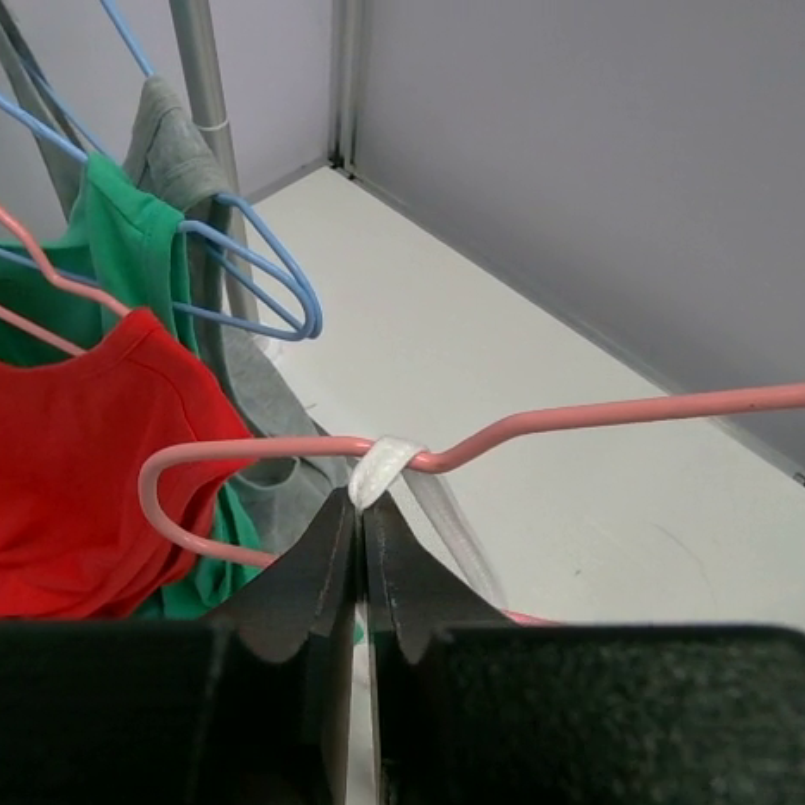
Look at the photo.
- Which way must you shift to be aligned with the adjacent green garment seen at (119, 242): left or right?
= left
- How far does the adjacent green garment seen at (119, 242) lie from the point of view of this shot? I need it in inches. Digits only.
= 9.3
